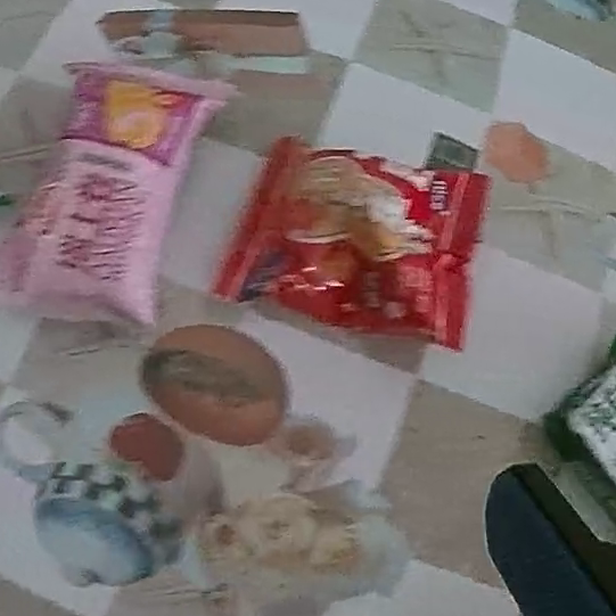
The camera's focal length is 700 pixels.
Prompt: If the pink packet at (83,249) were pulled directly toward the red packet at (368,245), would it move to the right or left in the image?
1. left 2. right
Response: 2. right

Prompt: Would the pink packet at (83,249) mostly fit inside a crop of the image's right half?
1. no 2. yes
Response: 1. no

